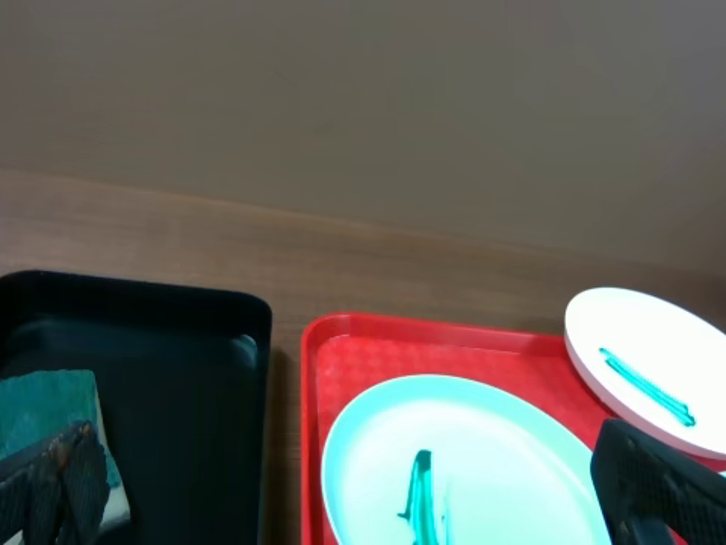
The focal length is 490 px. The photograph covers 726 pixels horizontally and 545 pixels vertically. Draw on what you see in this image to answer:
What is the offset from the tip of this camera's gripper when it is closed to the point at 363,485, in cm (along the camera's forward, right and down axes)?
(19.1, 0.4, 9.0)

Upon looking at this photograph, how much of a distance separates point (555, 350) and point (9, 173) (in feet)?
1.99

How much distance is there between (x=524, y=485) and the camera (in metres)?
0.31

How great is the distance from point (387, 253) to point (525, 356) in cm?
19.5

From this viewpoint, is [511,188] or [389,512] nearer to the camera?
[389,512]

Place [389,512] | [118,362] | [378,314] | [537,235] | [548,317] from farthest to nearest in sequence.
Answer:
[537,235], [548,317], [378,314], [118,362], [389,512]

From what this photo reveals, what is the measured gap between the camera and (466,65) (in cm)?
54.8

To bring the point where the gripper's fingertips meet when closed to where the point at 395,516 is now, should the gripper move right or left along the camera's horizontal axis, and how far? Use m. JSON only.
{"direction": "right", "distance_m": 0.021}

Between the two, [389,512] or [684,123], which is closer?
[389,512]

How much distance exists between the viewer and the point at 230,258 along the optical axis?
19.04 inches

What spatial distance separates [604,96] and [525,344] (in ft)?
1.10

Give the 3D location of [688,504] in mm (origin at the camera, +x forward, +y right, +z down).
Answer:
(69, 46, 33)

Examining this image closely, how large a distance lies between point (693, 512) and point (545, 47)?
57.8 centimetres

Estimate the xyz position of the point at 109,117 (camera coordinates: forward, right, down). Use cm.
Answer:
(53.2, -27.9, -17.1)

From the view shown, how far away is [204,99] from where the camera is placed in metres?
0.53

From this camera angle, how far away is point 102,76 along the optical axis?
51.1cm

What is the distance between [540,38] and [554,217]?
0.23 m

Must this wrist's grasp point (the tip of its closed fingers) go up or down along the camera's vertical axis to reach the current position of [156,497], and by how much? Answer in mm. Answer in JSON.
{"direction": "down", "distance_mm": 84}

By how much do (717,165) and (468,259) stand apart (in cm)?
36.2

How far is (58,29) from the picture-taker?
484mm

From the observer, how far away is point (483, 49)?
54.1 cm

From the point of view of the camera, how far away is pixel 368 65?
1.759ft

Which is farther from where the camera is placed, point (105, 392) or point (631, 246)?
point (631, 246)

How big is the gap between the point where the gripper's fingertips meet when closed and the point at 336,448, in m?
0.20

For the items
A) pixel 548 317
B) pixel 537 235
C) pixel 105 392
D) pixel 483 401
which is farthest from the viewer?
pixel 537 235

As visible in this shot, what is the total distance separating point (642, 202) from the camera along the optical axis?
66.1 cm

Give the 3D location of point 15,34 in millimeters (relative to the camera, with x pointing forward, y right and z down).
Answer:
(482, -350, -240)
